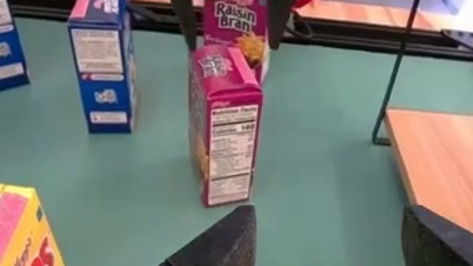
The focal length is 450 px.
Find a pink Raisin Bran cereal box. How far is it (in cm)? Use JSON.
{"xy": [225, 102], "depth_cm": 32.6}
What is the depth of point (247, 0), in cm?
48.5
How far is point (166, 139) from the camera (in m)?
0.456
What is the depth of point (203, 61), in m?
0.350
